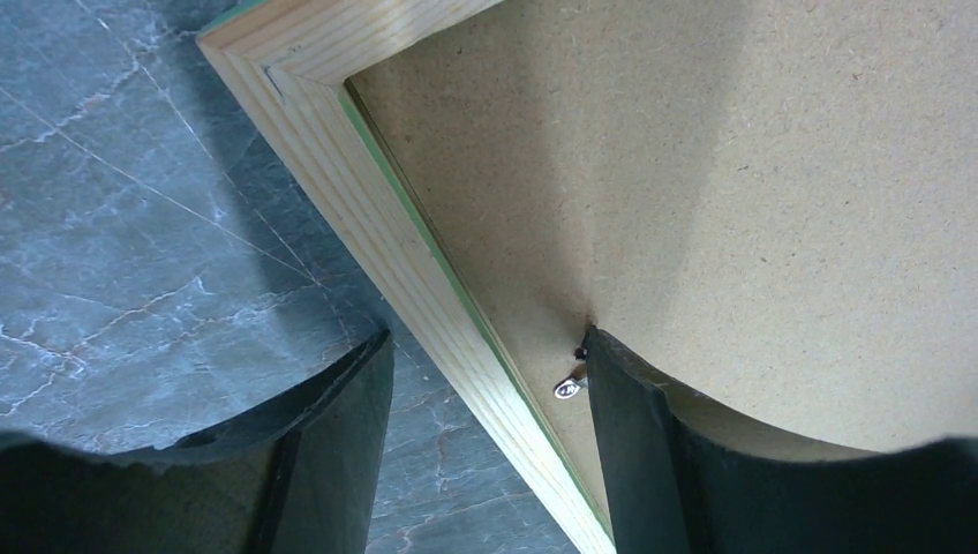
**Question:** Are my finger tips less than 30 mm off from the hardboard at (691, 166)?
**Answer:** Nope

